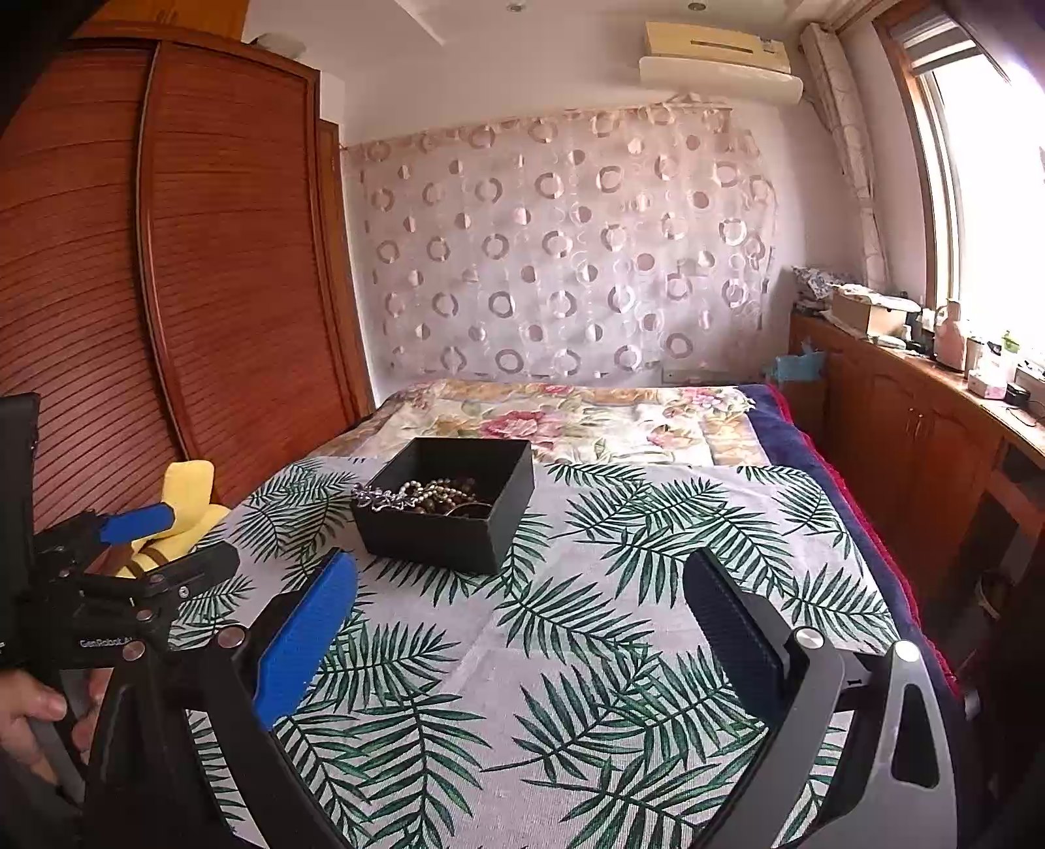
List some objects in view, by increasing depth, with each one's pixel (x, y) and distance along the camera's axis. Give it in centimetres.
floral blanket: [572, 695], 20.1 cm
black open box: [501, 471], 39.4 cm
floral blanket: [690, 426], 114.6 cm
patterned curtain: [610, 247], 184.0 cm

